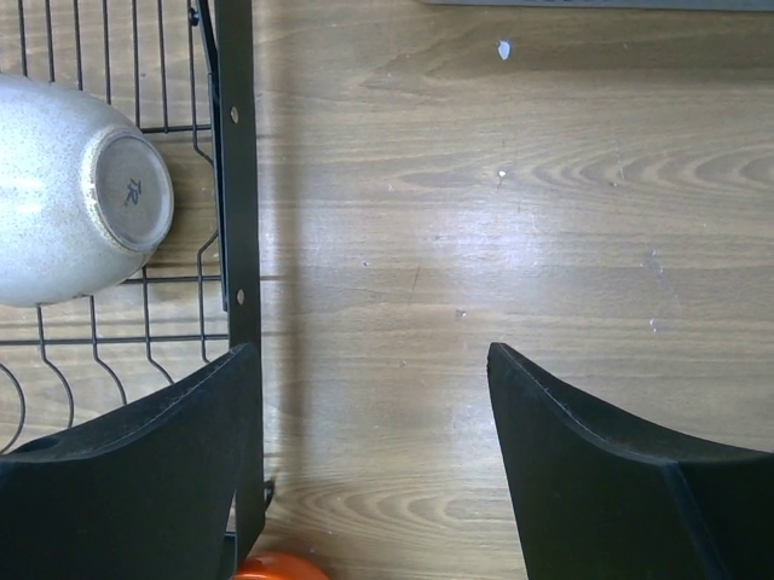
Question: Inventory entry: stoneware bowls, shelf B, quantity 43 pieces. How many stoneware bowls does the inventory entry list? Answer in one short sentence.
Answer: The entry lists 43 pieces.

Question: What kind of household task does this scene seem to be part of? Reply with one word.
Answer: Dishes

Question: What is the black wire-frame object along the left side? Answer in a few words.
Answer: A black wire dish rack

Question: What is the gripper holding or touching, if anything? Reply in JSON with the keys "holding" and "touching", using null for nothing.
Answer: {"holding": null, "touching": null}

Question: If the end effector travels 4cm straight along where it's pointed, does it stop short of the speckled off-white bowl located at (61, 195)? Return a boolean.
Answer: true

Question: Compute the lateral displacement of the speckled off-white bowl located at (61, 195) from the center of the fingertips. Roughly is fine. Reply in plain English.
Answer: Close to 13cm to the left.

